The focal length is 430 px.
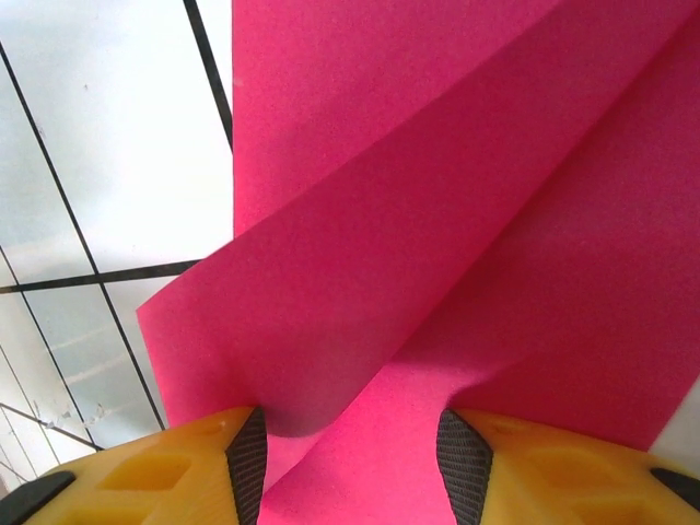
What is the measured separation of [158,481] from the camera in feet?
0.242

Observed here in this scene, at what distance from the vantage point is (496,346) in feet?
0.256

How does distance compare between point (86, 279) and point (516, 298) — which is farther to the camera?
point (86, 279)

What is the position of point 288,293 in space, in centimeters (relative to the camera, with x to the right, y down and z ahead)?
(-1.3, 0.6, 9.2)

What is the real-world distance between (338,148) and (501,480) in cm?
6.3

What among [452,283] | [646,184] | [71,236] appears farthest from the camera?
[71,236]

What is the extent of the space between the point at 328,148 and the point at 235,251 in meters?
0.031

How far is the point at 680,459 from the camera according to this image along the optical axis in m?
0.067

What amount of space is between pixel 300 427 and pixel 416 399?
30mm

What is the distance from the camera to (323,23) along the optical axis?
75 mm

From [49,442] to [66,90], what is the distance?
0.965ft

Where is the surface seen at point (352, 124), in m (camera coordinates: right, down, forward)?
(0.001, -0.026, 0.078)

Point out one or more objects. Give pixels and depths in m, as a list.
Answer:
- sheet (439, 219): 0.075 m

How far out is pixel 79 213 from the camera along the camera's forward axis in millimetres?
156

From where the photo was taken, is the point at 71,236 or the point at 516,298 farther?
the point at 71,236

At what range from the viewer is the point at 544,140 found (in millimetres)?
62

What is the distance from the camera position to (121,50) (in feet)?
0.359

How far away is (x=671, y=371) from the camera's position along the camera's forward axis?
0.063 metres
